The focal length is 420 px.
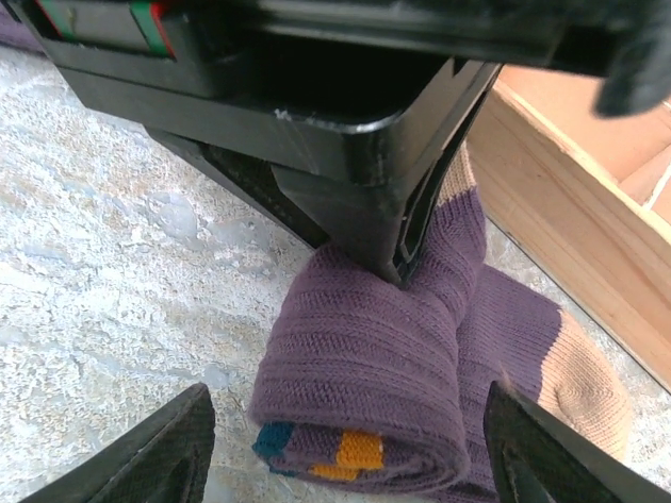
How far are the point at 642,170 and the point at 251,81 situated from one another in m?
0.255

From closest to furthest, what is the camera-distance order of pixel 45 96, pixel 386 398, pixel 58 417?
pixel 386 398
pixel 58 417
pixel 45 96

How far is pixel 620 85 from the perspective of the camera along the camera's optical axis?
30mm

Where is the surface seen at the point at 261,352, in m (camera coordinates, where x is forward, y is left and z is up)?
(0.136, 0.024, -0.033)

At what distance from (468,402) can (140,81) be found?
0.391ft

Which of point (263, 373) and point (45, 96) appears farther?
point (45, 96)

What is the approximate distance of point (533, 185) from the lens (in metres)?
0.179

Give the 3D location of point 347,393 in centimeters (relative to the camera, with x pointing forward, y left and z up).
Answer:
(8.3, -0.2, -2.9)

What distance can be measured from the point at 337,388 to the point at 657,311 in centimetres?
15.5

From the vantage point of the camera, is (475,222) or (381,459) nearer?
(381,459)

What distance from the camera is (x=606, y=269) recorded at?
0.569 feet

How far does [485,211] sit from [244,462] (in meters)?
0.153

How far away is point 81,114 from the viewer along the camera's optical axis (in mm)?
164

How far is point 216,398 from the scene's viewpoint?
0.124 metres

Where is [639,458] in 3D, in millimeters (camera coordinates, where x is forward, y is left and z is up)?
(157, -117, -80)

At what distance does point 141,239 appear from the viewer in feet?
0.472

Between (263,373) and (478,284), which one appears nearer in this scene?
(263,373)

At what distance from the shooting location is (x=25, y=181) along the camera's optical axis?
0.142 m

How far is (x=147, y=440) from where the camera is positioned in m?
0.067

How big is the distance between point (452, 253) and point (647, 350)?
0.400 ft

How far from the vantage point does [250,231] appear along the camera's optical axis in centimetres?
15.9

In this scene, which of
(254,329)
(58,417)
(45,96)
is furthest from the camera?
(45,96)

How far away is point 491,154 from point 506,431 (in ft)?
0.449
